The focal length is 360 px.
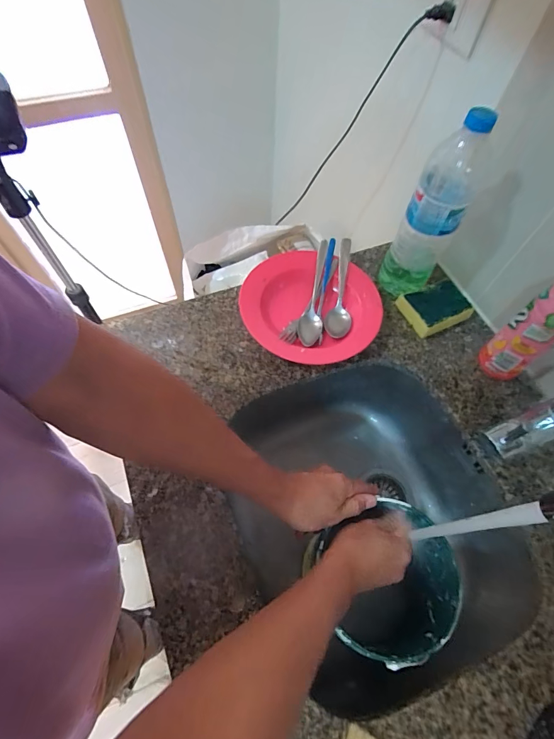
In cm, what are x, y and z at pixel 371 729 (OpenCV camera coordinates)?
(9.3, 35.2, 35.1)

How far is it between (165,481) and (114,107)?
3.036 feet

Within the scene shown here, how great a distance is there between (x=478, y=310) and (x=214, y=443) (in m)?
0.477

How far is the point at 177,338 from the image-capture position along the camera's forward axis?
21.72 inches

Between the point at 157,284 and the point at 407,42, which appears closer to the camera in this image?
the point at 407,42

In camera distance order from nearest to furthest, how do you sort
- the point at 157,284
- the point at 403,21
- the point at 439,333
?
the point at 403,21 → the point at 439,333 → the point at 157,284

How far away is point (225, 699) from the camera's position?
0.830ft

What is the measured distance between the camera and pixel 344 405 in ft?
2.334

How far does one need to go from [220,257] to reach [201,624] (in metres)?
0.690

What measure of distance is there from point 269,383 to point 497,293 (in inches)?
14.98

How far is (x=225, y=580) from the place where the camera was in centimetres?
40.5

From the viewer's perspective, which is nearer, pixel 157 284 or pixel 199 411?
pixel 199 411

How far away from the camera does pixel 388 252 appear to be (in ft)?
1.851

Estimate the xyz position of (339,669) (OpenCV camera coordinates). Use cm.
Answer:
(8.8, 42.6, 50.9)

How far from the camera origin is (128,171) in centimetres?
101.2

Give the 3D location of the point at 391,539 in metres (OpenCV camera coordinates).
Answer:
(0.135, 0.200, 0.421)

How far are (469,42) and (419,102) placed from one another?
9.5 cm

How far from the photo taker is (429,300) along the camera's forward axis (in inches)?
21.92

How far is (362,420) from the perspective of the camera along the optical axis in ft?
2.316

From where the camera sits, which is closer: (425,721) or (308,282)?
(425,721)

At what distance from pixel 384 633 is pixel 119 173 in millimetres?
1217

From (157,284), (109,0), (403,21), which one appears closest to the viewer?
(403,21)

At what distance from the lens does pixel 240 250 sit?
82.4 cm
